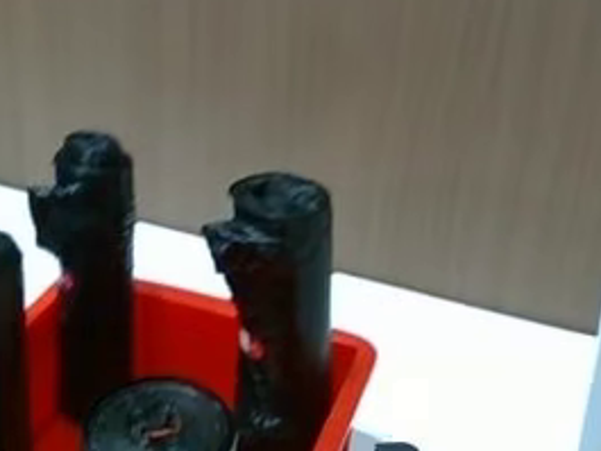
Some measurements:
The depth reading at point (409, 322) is 616 mm.
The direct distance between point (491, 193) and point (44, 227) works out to 302 mm.
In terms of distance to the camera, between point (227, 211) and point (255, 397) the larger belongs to point (227, 211).
